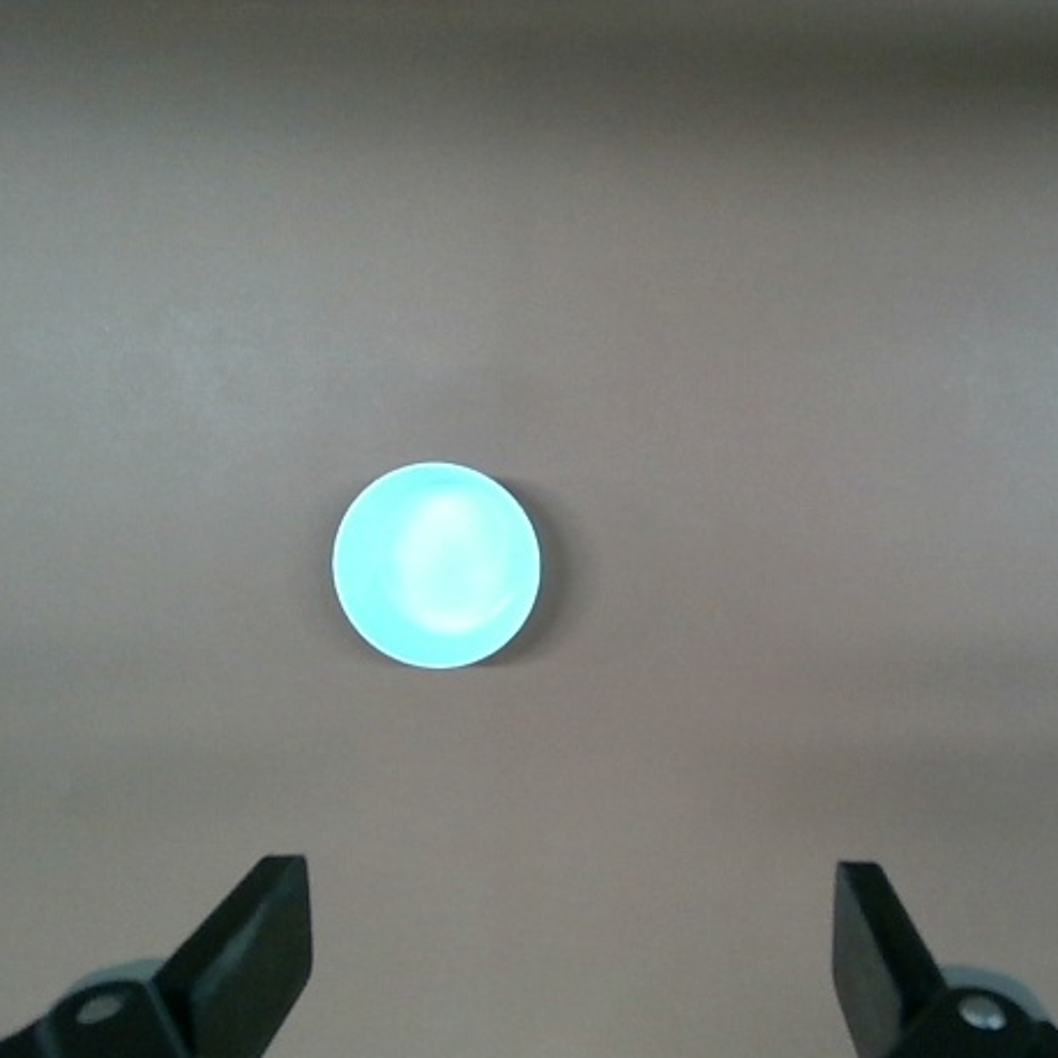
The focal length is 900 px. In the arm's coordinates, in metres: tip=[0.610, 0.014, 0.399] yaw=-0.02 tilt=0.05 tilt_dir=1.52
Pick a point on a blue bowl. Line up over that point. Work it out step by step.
Blue bowl: at (436, 568)
Going straight down, the gripper lands at: (616, 612)
Offset right in the picture ≈ -0.110 m
Offset up in the picture ≈ 0.030 m
Picture right, in the arm's axes = (cos(yaw), sin(yaw)) = (cos(-0.02), sin(-0.02)) = (1.000, -0.020)
Picture up, in the arm's axes = (-sin(yaw), cos(yaw)) = (0.020, 1.000)
Move = offset right · picture right + offset up · picture up = -0.110 · (1.000, -0.020) + 0.030 · (0.020, 1.000) = (-0.109, 0.032) m
New position = tip + move = (0.610, 0.014) + (-0.109, 0.032) = (0.501, 0.046) m
Distance to move = √((-0.109)² + 0.032²) = 0.114 m
Already lined up (within 0.02 m)? 0.114 ≥ 0.02, so no
